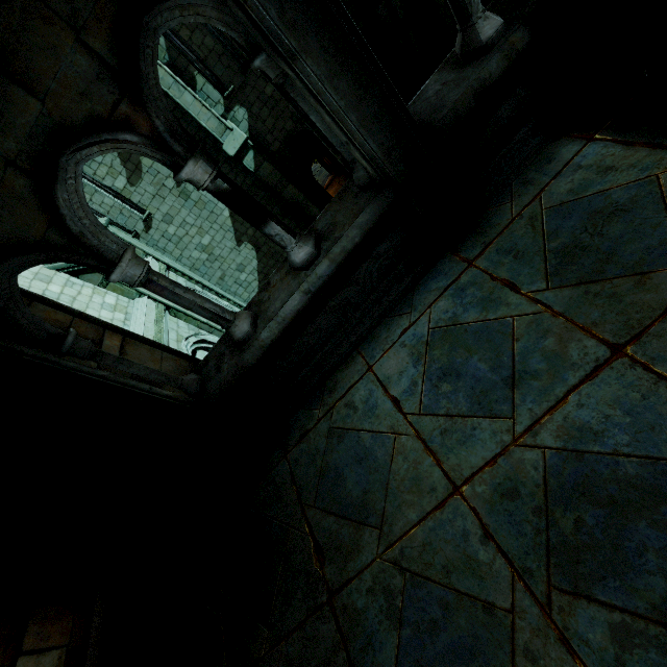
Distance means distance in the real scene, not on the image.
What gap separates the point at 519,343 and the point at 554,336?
0.75 ft

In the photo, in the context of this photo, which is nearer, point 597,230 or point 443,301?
point 597,230

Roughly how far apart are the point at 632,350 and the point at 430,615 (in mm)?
2081

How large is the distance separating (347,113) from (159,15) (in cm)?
121

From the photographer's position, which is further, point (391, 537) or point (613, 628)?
point (391, 537)

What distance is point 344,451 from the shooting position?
124 inches

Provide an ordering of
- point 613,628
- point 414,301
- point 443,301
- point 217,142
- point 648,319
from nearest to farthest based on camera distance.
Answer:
1. point 613,628
2. point 648,319
3. point 443,301
4. point 414,301
5. point 217,142

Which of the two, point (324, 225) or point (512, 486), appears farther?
point (324, 225)

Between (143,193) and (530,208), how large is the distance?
510 inches

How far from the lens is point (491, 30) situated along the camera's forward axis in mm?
2549

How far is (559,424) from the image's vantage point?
2.11m

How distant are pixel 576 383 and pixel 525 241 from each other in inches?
50.4

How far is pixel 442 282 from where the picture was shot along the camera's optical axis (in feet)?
10.5

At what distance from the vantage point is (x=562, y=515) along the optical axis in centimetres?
192

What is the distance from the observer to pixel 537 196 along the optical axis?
291 centimetres

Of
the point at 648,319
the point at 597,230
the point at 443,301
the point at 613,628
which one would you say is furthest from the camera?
the point at 443,301

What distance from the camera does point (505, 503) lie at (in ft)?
6.97

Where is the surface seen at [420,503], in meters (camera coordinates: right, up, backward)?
(0.65, -1.27, -2.48)

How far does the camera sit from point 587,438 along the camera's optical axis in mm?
1989

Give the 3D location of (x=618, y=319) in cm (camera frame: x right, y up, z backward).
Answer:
(182, 9, -213)

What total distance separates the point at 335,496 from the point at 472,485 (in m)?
1.26

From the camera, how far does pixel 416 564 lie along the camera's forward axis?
2.33 metres

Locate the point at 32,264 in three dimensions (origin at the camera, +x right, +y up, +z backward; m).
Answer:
(-2.16, 0.50, -2.40)
